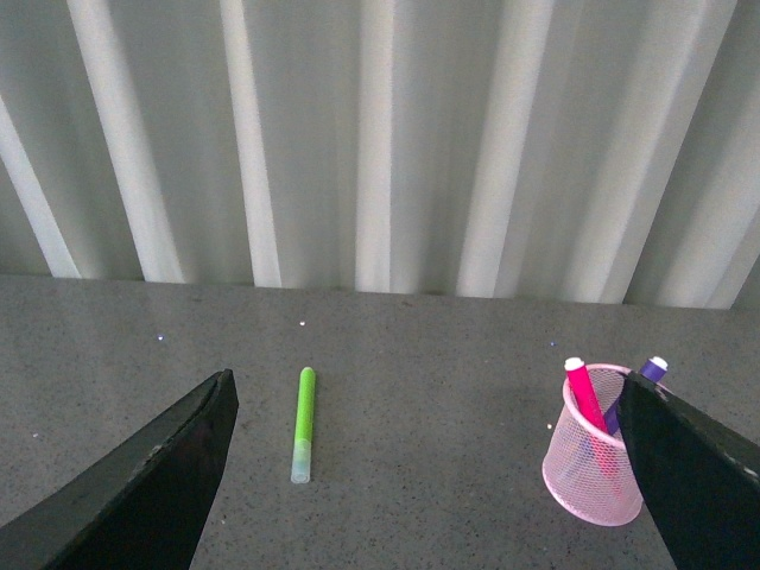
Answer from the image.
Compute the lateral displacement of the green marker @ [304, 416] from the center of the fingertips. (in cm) It comes to 8.1 centimeters to the left.
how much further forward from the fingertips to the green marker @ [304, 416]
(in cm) Something like 25.6 centimeters.
